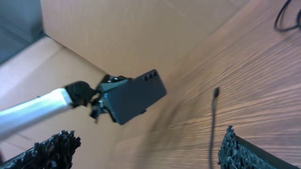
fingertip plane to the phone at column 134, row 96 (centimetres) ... 22.9
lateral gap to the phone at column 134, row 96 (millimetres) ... left by 35
